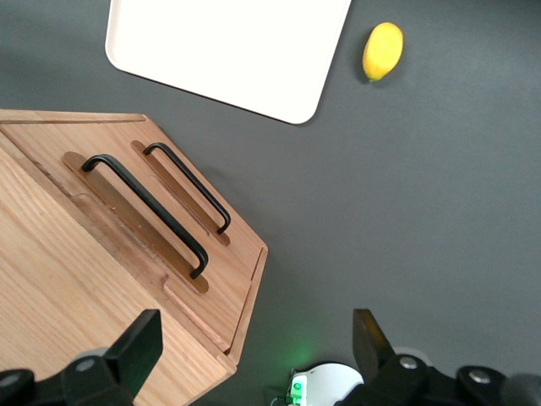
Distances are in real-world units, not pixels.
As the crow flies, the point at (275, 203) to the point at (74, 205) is 37.0cm.
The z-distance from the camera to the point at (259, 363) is 73.1cm.
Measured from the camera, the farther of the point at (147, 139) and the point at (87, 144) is the point at (147, 139).
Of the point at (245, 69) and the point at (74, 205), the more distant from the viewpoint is the point at (245, 69).
